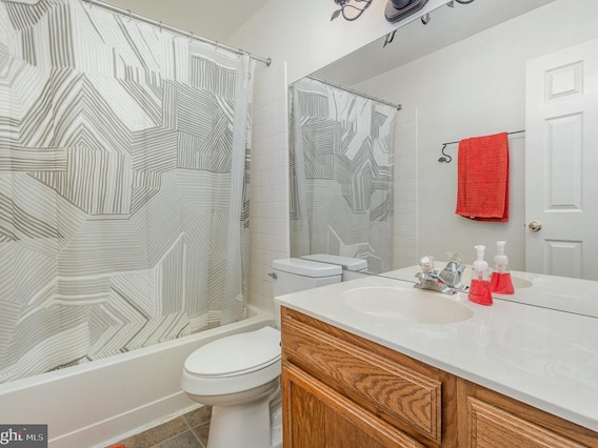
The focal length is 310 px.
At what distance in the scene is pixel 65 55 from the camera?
1420 mm

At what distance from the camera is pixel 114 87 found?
1520 millimetres

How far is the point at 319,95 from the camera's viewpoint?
1677 mm

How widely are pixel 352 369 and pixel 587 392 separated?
440 mm

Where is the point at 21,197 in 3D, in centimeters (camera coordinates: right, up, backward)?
(-115, 11, -136)

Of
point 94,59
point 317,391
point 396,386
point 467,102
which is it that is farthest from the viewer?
point 94,59

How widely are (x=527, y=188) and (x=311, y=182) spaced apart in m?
1.05

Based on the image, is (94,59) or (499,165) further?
(94,59)

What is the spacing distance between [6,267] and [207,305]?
892 millimetres

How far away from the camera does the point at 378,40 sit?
1329 mm

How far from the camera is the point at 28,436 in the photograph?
4.18 feet

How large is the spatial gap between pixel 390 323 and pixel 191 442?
3.94 feet

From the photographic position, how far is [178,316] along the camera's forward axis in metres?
1.74

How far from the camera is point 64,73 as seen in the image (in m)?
1.42

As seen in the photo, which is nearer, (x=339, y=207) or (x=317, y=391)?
(x=317, y=391)

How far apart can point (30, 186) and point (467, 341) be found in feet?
5.58

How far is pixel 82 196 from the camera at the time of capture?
4.84 ft

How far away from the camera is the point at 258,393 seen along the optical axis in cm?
122

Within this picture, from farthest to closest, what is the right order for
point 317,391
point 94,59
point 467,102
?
point 94,59
point 467,102
point 317,391

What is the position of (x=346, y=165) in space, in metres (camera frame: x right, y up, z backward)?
(0.24, 0.29, -1.56)

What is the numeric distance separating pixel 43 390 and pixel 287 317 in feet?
3.72

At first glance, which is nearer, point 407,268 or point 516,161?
point 516,161

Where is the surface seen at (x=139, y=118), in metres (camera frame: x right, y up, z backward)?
(-0.78, 0.52, -1.59)
